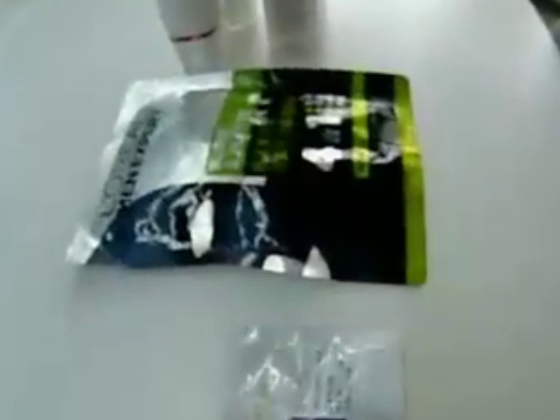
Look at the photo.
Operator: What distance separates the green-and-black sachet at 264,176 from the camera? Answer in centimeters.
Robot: 15.8 cm
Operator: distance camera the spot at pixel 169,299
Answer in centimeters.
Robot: 13.9 cm
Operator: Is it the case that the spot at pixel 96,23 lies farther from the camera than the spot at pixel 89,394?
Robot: yes
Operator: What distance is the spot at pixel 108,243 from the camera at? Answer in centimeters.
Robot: 15.2 cm
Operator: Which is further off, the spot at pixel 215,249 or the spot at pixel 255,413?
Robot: the spot at pixel 215,249
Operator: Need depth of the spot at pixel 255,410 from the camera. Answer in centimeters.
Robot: 11.6 cm
